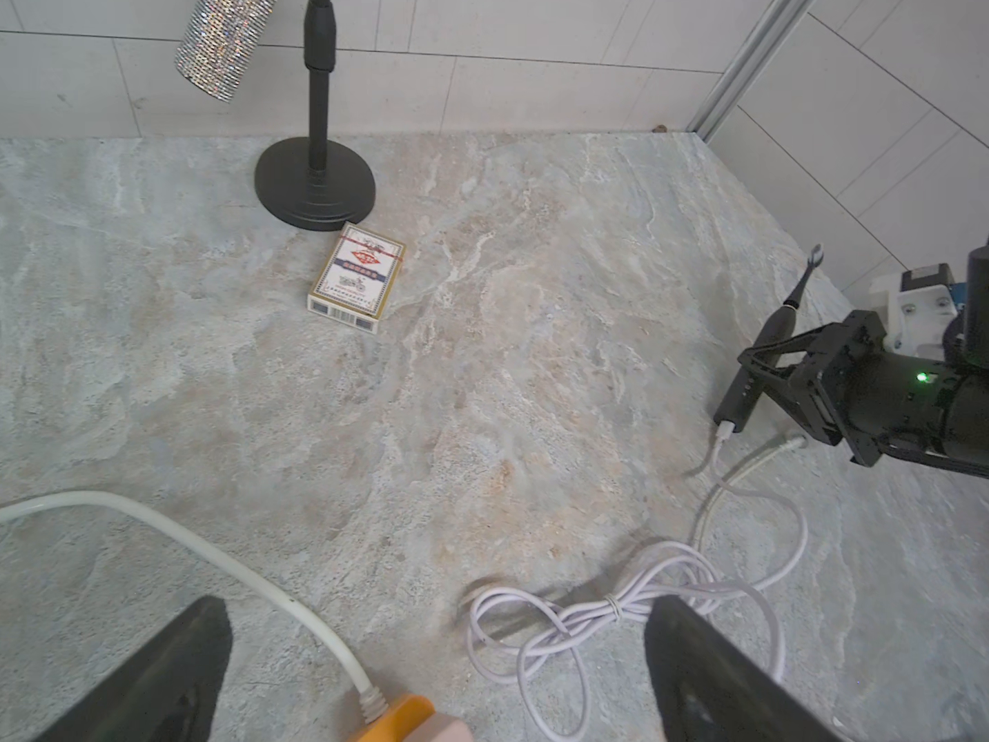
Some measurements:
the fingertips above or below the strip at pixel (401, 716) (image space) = above
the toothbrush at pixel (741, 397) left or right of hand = right
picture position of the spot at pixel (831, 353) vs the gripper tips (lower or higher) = higher
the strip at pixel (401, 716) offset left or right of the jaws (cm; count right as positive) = -2.0
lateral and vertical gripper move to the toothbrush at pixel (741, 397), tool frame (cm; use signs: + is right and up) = [26.4, -13.2]
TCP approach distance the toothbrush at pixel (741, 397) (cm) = 28.1
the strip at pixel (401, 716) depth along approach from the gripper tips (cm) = 6.3
